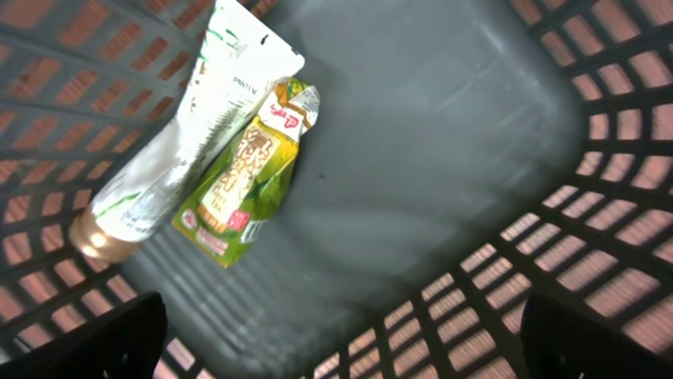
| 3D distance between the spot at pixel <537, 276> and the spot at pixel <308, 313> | 0.178 m |
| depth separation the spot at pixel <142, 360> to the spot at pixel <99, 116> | 0.127 m |
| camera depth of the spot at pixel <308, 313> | 0.291 m |
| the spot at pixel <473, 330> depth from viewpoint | 0.195 m |
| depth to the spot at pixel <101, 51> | 0.174 m |
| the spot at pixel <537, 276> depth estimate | 0.193 m |
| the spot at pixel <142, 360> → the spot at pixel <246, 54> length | 0.188 m |
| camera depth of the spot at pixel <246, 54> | 0.220 m |
